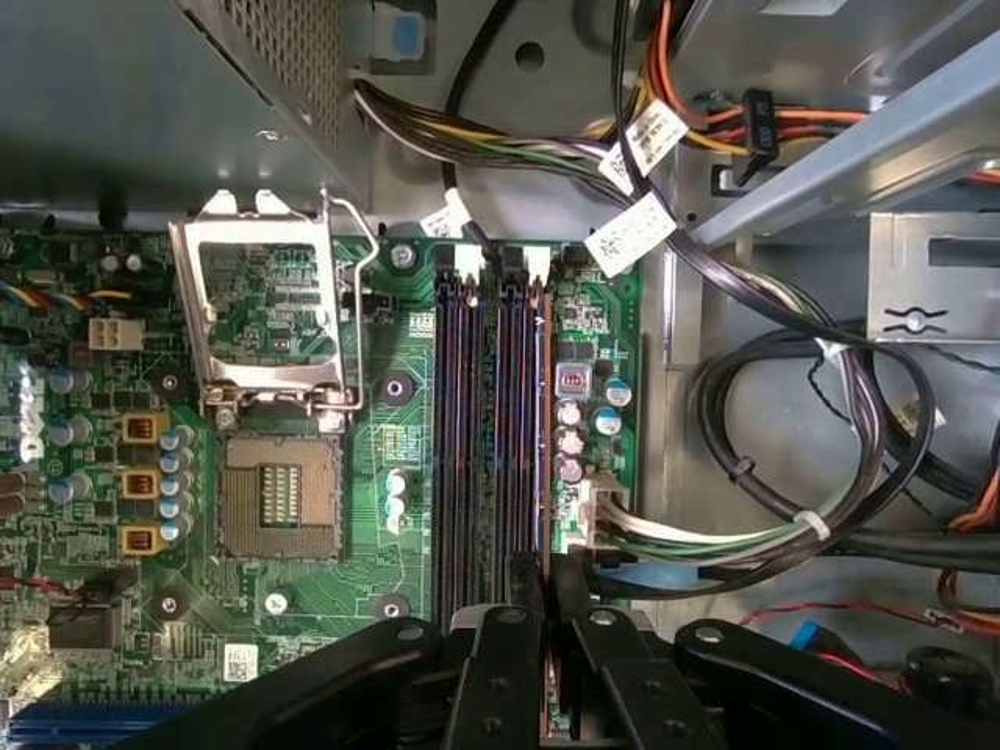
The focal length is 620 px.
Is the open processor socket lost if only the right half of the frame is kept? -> yes
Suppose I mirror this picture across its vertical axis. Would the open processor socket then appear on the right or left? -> right
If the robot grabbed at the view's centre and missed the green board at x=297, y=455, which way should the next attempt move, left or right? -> left
